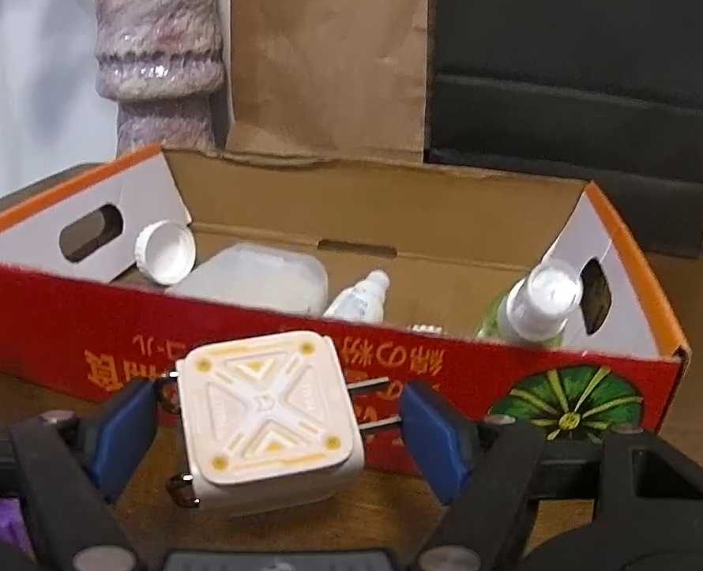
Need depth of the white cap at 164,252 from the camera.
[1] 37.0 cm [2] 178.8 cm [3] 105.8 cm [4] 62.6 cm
1
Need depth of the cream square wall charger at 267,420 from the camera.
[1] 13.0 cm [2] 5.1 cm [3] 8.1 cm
1
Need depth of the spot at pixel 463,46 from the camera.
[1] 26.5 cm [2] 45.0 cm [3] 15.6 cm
2
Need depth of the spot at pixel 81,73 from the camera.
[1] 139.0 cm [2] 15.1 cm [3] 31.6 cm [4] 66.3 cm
4
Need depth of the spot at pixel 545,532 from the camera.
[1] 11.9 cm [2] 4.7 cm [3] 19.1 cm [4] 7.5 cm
3
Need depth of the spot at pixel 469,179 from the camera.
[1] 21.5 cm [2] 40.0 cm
2
